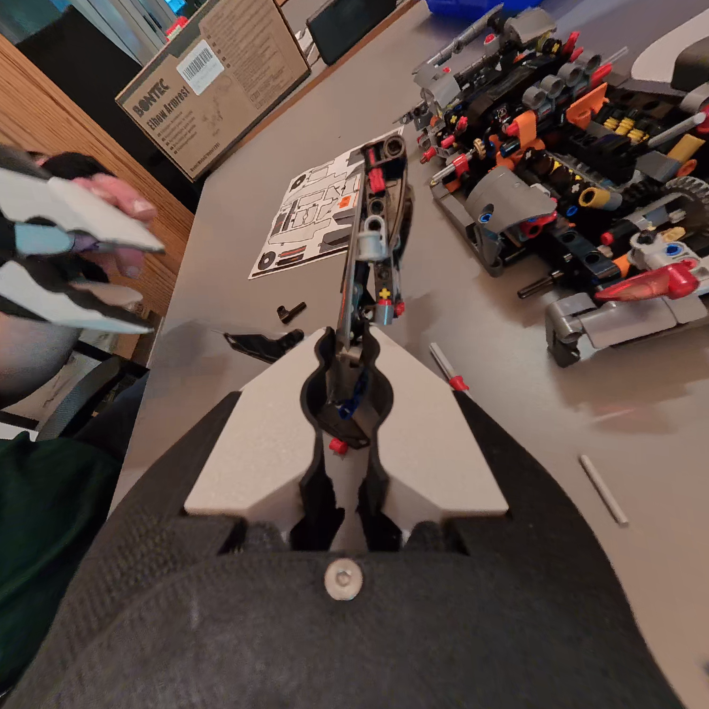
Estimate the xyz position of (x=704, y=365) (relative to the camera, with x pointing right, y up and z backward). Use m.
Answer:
(0.131, -0.004, -0.123)

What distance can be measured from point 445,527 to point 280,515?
0.111ft

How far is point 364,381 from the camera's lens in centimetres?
14.2

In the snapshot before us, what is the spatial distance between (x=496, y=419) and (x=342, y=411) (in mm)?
72

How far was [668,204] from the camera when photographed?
13.9 centimetres

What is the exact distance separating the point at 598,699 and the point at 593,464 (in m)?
0.106

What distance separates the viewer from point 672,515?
10.8 cm

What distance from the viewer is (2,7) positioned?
2.599m

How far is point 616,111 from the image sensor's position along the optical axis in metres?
0.155

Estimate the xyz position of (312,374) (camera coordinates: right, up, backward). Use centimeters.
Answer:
(-1.4, -0.6, -10.0)

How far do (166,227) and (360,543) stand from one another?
0.721 m

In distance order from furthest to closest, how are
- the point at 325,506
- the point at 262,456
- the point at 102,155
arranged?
1. the point at 102,155
2. the point at 325,506
3. the point at 262,456

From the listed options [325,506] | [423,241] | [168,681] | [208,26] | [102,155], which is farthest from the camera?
[102,155]

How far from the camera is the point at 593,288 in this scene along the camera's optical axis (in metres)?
0.139

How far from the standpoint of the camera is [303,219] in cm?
33.3

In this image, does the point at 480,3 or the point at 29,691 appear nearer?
the point at 29,691

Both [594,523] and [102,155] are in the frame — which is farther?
[102,155]

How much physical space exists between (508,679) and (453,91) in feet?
0.908

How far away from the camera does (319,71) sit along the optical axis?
0.533 m

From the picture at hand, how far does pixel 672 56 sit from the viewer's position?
7.70 inches

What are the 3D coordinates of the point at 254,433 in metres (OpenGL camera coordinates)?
(-0.025, -0.020, -0.079)

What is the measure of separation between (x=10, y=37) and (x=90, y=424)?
4.222 metres

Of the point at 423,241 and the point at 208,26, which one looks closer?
the point at 423,241
